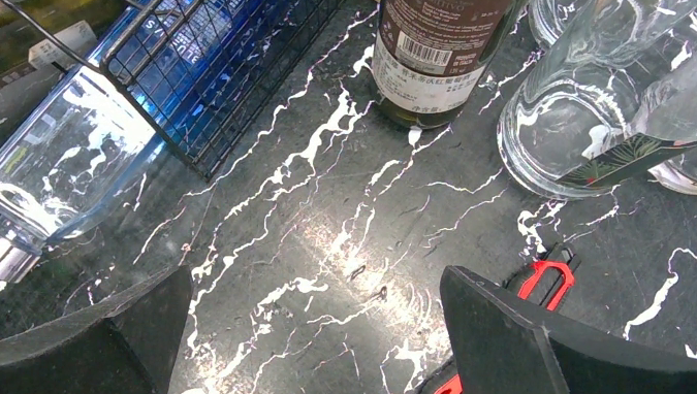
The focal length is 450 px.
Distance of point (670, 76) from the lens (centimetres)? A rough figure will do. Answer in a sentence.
Point (670, 76) appears at a camera distance of 20 centimetres.
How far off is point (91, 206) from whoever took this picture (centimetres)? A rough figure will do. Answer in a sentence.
From the lens, point (91, 206) is about 25 centimetres away.
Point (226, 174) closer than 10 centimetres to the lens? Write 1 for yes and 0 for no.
0
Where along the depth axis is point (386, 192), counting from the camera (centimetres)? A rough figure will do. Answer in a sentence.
Looking through the camera, point (386, 192) is about 33 centimetres away.
